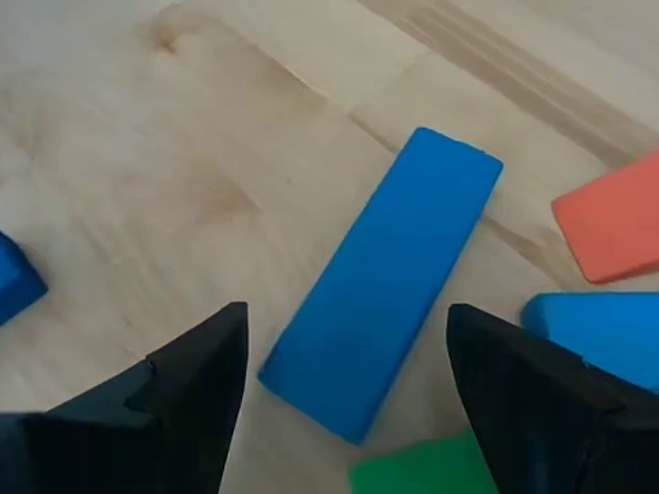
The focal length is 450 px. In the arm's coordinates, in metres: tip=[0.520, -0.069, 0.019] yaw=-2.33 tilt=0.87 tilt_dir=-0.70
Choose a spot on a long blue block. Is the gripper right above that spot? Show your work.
Long blue block: at (384, 280)
Going straight down, the gripper lands at: (352, 331)
Gap right in the picture: about 0.010 m
Gap up in the picture: about 0.013 m
Picture right, in the arm's axes = (cos(yaw), sin(yaw)) = (cos(-2.33), sin(-2.33)) = (-0.688, -0.725)
Picture up, in the arm's axes = (-sin(yaw), cos(yaw)) = (0.725, -0.688)
Move = gap right * picture right + gap up * picture up = 0.010 * (-0.688, -0.725) + 0.013 * (0.725, -0.688) = (0.003, -0.016) m
New position = tip + move = (0.520, -0.069) + (0.003, -0.016) = (0.523, -0.085) m
Length of the move = sqrt(0.003^2 + (-0.016)^2) = 0.016 m
Lined up (within 0.02 m)? 0.016 < 0.02, so yes
